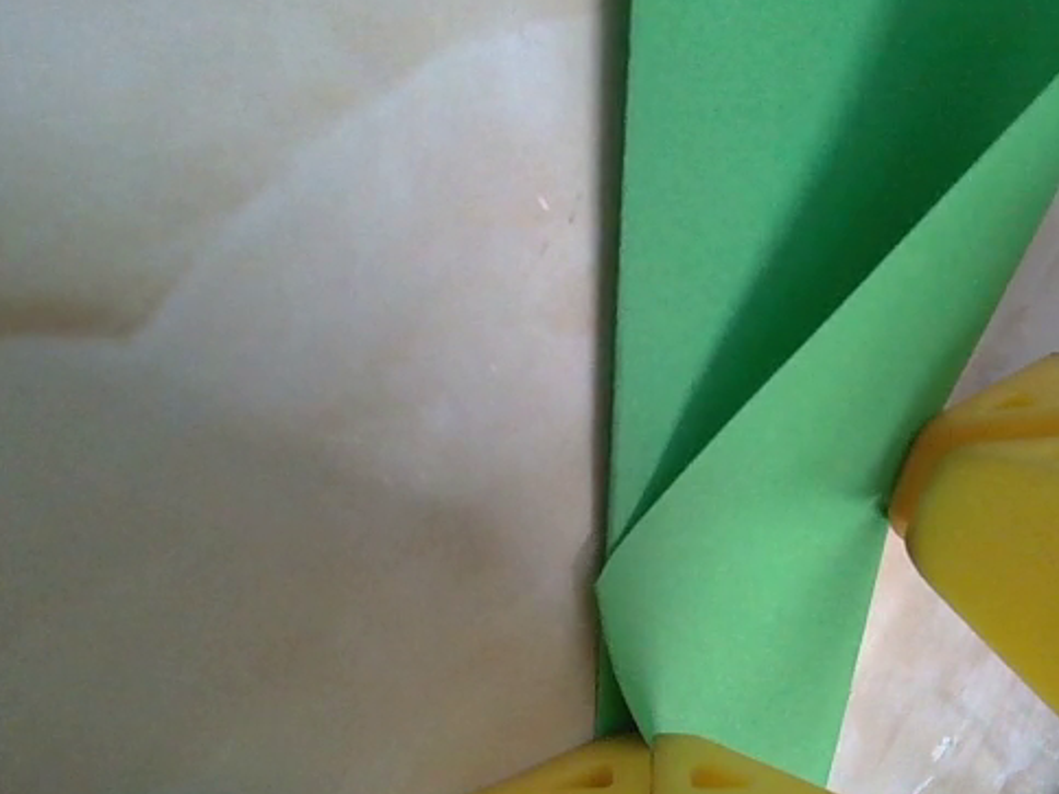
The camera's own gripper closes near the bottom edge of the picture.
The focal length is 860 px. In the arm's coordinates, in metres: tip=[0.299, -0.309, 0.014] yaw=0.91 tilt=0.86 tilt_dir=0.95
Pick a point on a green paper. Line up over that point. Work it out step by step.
Green paper: at (863, 106)
Where the gripper would land: (634, 766)
Error right in the picture ≈ 0.025 m
Error up in the picture ≈ 0.067 m
Picture right, in the arm's axes = (cos(yaw), sin(yaw)) = (cos(0.91), sin(0.91)) = (0.614, 0.790)
Picture up, in the arm's axes = (-sin(yaw), cos(yaw)) = (-0.790, 0.614)
Move = error right × picture right + error up × picture up = 0.025 × (0.614, 0.790) + 0.067 × (-0.790, 0.614) = (-0.038, 0.061) m
Target = tip + move = (0.299, -0.309) + (-0.038, 0.061) = (0.261, -0.248) m
Length of the move = √((-0.038)² + 0.061²) = 0.072 m
Lined up before moving (within 0.02 m)? 0.072 ≥ 0.02, so no
